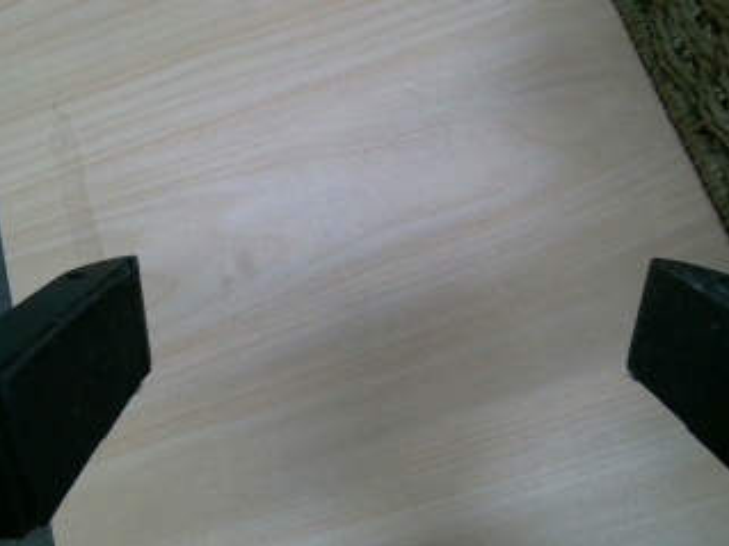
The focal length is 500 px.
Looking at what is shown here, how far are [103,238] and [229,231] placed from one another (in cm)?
4.8

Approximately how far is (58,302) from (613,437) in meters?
0.15

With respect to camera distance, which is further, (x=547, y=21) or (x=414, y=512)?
(x=547, y=21)

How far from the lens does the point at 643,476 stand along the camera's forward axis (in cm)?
15.2

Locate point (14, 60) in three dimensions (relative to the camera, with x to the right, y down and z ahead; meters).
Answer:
(-0.142, -0.086, 0.197)

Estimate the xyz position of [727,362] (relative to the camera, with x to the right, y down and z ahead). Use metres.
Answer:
(0.053, 0.013, 0.073)

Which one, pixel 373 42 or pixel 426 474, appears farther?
pixel 373 42

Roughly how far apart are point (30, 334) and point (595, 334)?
0.15 m

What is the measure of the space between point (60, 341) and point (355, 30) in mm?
160

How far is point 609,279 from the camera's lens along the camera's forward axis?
0.16 metres

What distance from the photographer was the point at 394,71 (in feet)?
0.60

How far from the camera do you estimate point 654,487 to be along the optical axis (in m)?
0.15

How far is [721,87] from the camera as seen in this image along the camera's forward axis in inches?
5.78

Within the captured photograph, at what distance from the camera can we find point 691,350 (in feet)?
0.26

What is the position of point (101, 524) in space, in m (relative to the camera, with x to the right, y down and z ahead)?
(-0.088, 0.084, 0.162)

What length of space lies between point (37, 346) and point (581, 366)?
14.8 centimetres

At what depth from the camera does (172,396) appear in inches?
6.59

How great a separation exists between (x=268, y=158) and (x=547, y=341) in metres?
0.12

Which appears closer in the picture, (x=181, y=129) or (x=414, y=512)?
(x=414, y=512)

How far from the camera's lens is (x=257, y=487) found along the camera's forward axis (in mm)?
160

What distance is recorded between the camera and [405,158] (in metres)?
0.18
